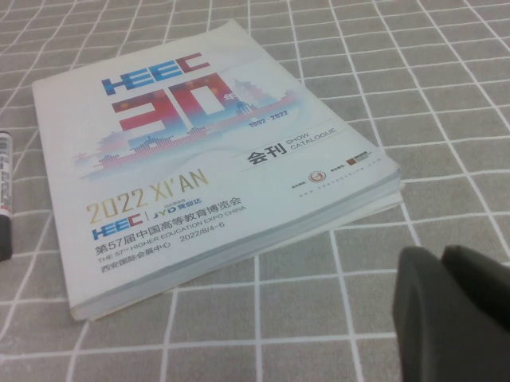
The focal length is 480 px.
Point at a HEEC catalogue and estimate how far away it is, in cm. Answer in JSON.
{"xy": [200, 159], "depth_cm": 35.0}
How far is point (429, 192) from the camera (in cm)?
31.4
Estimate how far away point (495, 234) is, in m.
0.283
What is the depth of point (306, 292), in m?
0.271
